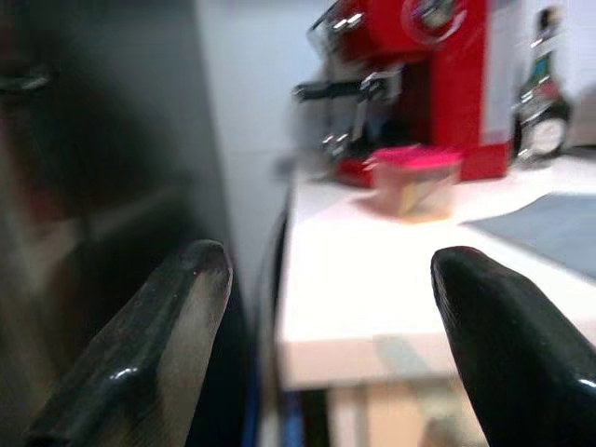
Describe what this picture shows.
Two dark gripper fingers reach towards a white countertop holding a red machine, a clear container with a pinkish-red lid, a dark bottle and a flat grey item, with a dark shiny surface to the left.
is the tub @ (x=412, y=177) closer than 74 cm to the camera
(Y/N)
Y
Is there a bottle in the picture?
Yes, there is
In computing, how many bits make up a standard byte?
Eight
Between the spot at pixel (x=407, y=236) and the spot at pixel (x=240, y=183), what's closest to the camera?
the spot at pixel (x=407, y=236)
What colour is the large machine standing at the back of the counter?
Red
